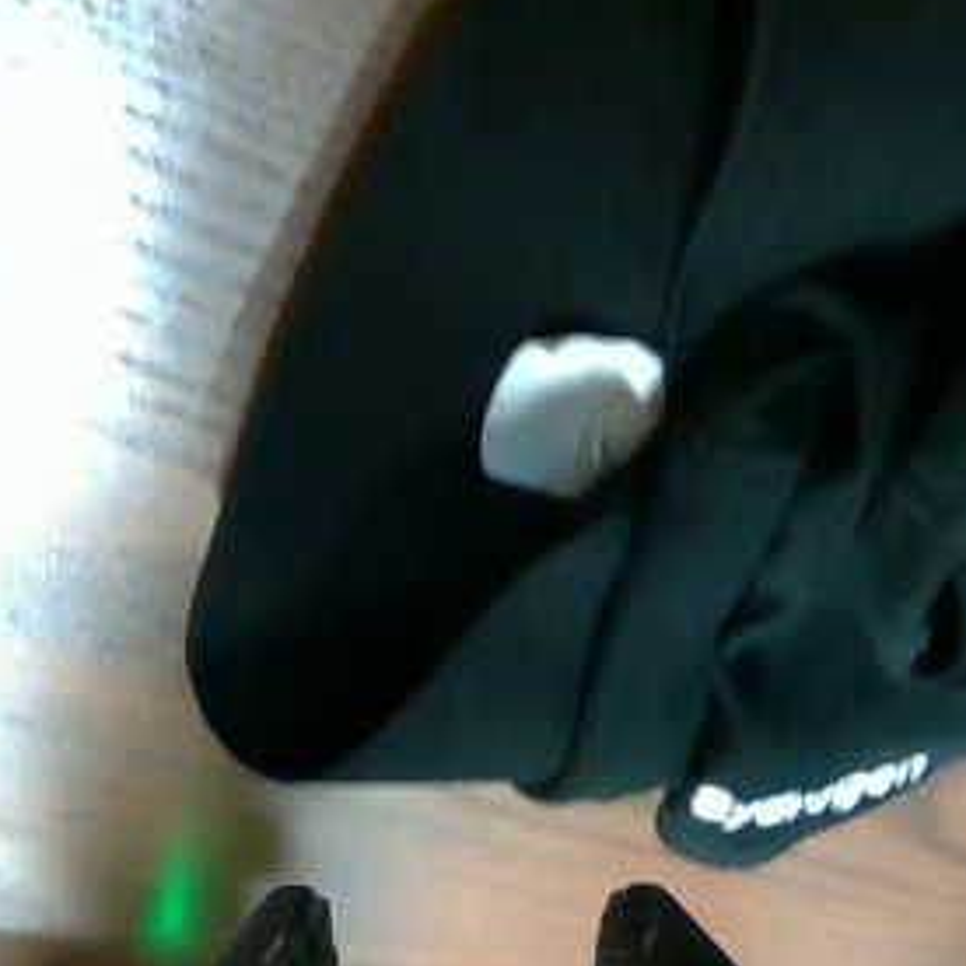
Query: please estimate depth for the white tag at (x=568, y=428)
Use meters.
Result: 0.176 meters
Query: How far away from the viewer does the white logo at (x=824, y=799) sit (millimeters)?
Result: 216 millimeters
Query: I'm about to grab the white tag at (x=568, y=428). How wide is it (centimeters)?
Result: 2.5 centimeters
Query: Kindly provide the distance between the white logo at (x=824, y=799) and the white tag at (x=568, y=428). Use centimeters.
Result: 9.3 centimeters
